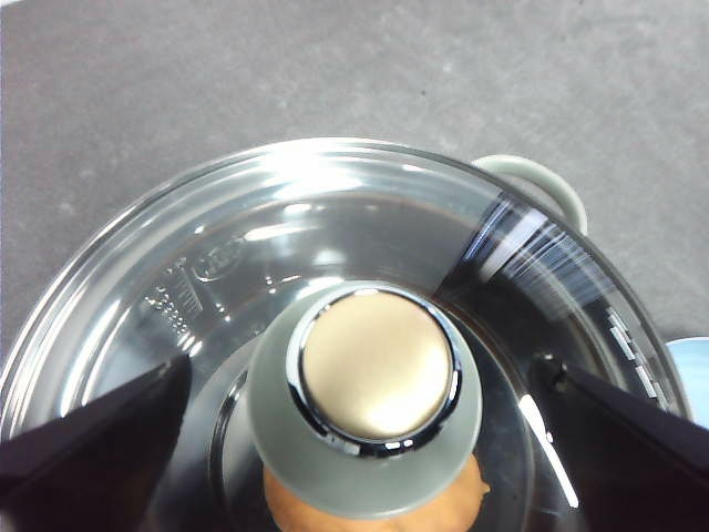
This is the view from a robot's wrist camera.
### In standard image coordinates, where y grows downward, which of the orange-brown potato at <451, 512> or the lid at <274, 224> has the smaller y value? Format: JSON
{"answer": "the lid"}

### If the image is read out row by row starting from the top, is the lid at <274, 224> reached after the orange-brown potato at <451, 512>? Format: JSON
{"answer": "no"}

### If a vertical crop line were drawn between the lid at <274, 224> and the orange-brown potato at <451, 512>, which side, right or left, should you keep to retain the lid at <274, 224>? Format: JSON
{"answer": "left"}

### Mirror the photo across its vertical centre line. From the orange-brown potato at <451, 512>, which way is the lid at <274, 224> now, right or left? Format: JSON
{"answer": "right"}

